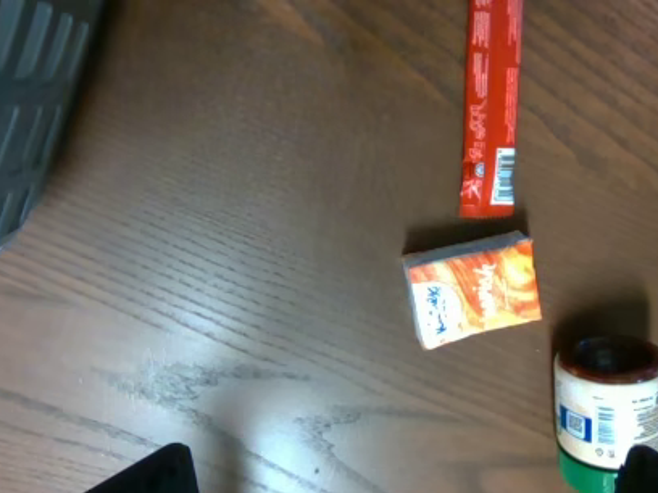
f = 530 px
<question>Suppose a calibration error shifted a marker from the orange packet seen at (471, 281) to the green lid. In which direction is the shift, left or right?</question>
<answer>right</answer>
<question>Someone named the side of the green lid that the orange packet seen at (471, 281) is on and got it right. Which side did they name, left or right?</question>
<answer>left</answer>
